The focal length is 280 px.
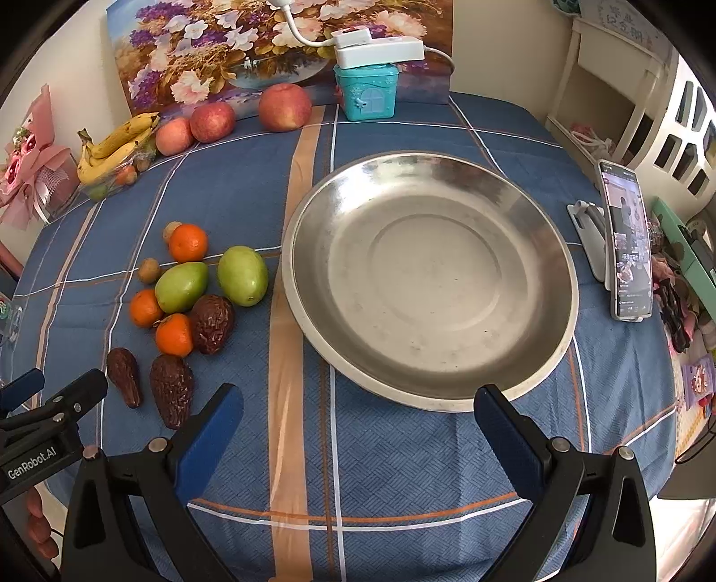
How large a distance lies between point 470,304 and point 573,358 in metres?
0.103

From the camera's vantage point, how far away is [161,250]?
0.238 m

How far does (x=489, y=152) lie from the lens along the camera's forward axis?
0.925 feet

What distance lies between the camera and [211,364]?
0.183m

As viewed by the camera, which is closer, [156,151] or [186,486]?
[186,486]

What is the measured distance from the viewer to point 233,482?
144mm

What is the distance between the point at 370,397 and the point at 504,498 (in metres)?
0.120

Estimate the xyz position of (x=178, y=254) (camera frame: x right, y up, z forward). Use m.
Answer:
(-0.160, 0.047, 0.205)

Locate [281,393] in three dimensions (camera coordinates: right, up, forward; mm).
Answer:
(-51, -58, 173)

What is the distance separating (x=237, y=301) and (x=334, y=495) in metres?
0.148

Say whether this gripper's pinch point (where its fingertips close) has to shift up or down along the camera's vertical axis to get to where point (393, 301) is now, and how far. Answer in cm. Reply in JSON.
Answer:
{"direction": "up", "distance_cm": 4.0}

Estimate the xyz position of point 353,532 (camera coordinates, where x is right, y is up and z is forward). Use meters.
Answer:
(-0.002, -0.141, 0.128)

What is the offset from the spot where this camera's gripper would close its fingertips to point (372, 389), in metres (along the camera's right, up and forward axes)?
(0.007, -0.007, 0.013)

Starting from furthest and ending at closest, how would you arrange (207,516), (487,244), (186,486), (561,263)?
(487,244) → (561,263) → (207,516) → (186,486)

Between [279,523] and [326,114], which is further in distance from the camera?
[326,114]

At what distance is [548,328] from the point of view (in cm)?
16.5

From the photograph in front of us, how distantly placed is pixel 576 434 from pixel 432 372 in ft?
0.439

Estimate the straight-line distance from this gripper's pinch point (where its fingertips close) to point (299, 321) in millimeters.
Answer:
56

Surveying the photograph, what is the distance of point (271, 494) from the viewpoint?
0.142 metres

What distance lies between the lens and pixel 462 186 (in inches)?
9.24

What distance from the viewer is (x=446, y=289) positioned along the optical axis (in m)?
0.203

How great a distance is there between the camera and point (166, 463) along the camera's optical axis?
5.4 centimetres

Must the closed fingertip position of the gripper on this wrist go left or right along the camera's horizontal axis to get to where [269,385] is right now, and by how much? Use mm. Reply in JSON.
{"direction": "left", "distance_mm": 61}

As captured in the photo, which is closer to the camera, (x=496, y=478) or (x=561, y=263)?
(x=496, y=478)

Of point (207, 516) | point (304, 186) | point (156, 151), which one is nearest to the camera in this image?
point (207, 516)

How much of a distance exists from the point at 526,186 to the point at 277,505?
0.384 metres

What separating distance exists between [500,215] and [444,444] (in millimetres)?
205
